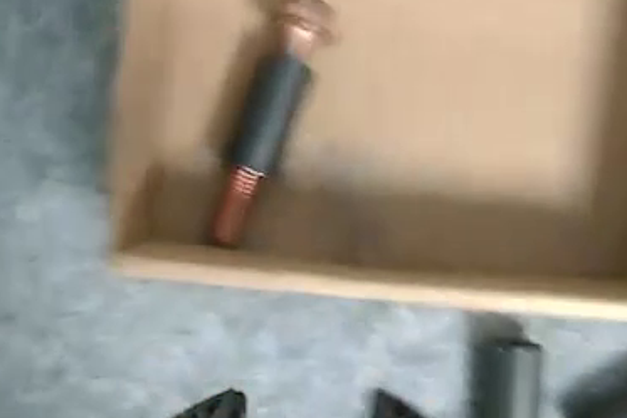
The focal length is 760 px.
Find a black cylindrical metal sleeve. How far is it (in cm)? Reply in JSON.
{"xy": [281, 78], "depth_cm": 21.2}
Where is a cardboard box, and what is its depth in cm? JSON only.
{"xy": [521, 136], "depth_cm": 22.9}
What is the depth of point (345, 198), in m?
0.230
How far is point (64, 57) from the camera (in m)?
0.227
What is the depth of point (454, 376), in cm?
23.7
